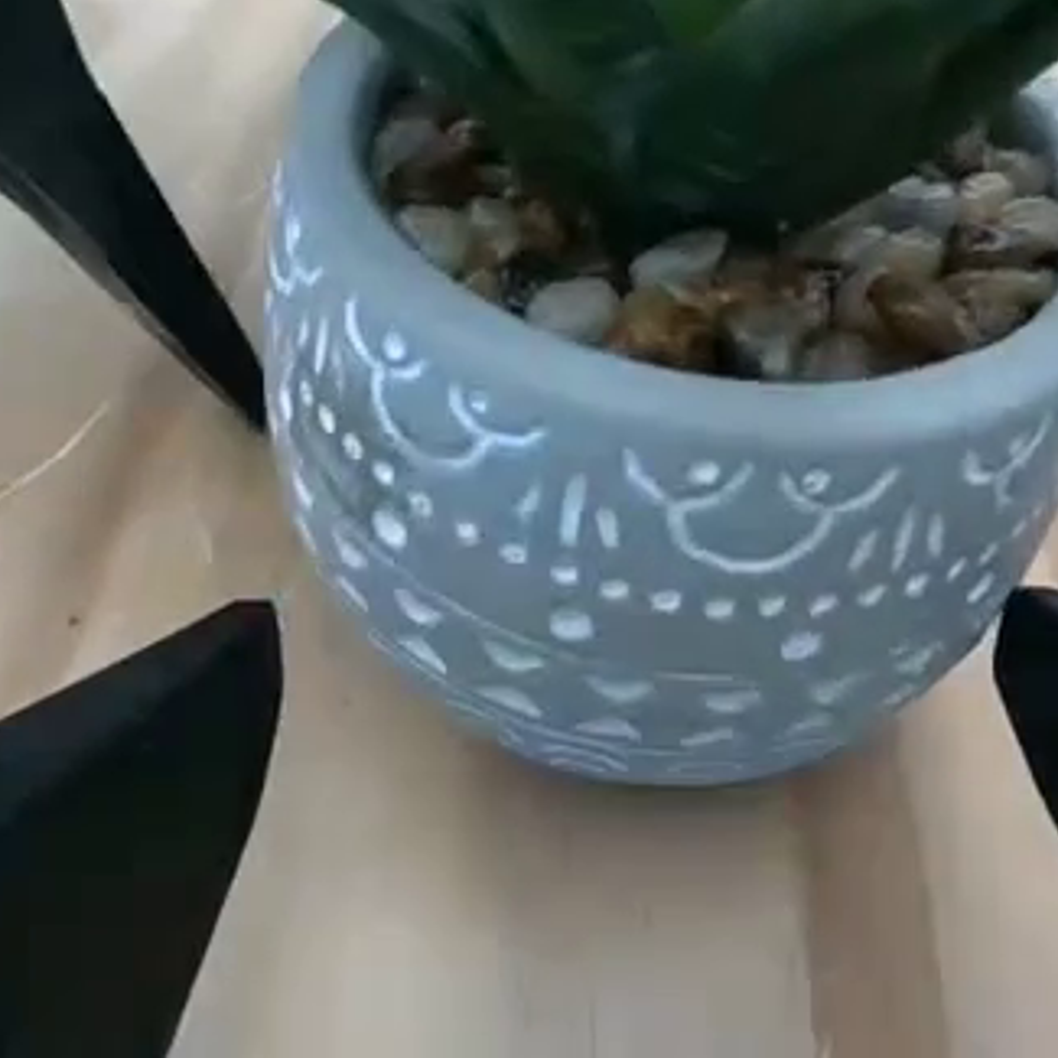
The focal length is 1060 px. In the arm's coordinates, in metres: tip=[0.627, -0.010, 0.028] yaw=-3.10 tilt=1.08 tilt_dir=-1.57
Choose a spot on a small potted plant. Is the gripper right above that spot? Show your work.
Small potted plant: pixel (698, 506)
Where the gripper would land: (650, 655)
Gap right in the picture ≈ 0.000 m
Gap up in the picture ≈ -0.004 m
Picture right, in the arm's axes = (cos(yaw), sin(yaw)) = (cos(-3.10), sin(-3.10)) = (-0.999, -0.042)
Picture up, in the arm's axes = (-sin(yaw), cos(yaw)) = (0.042, -0.999)
Move = gap right · picture right + gap up · picture up = 0.000 · (-0.999, -0.042) + (-0.004) · (0.042, -0.999) = (0.000, 0.004) m
Target = tip + move = (0.627, -0.010) + (0.000, 0.004) = (0.627, -0.006) m
Distance to move = √(0.000² + 0.004²) = 0.004 m
Lined up (within 0.02 m)? 0.004 < 0.02, so yes
